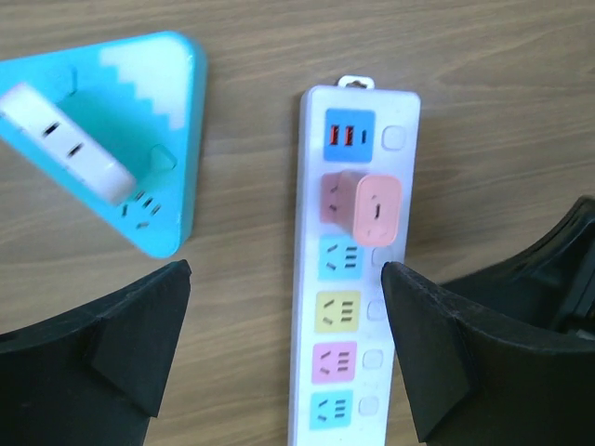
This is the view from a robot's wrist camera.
> Judging by the camera view, is the plug at (28, 111) within 8 cm of the gripper's fingertips, straight-line?
[A] Yes [B] No
[B]
> What depth direction, closer to the camera or farther from it, takes the plug at (28, 111) to the power strip at (358, 129)?
[A] closer [B] farther
[B]
> is the power strip at (358, 129) on the left or right of the robot's hand in this shot?
[A] right [B] left
[A]
